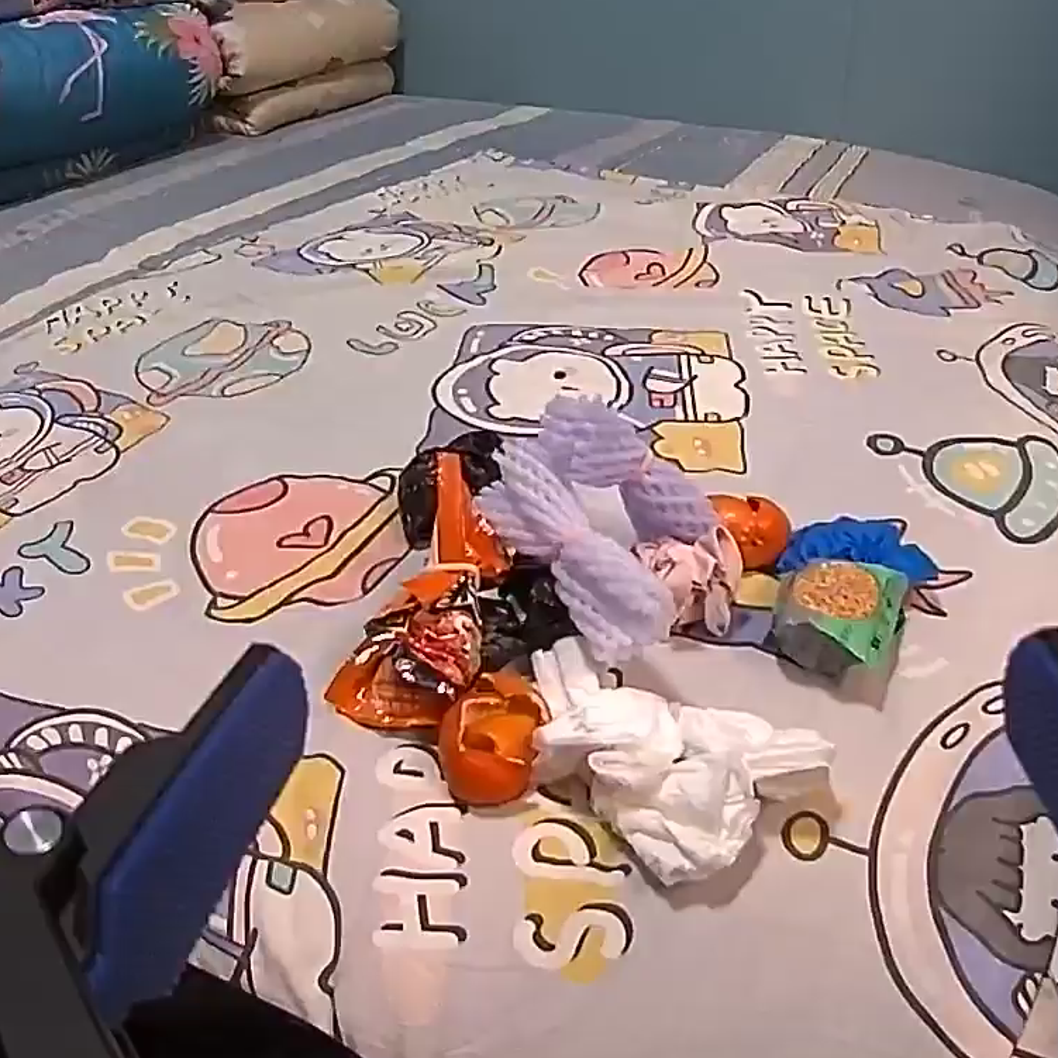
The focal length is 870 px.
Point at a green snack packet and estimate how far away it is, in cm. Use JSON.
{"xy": [834, 607], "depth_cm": 43.6}
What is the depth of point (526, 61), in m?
2.08
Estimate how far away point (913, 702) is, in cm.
42.8
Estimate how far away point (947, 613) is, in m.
0.49
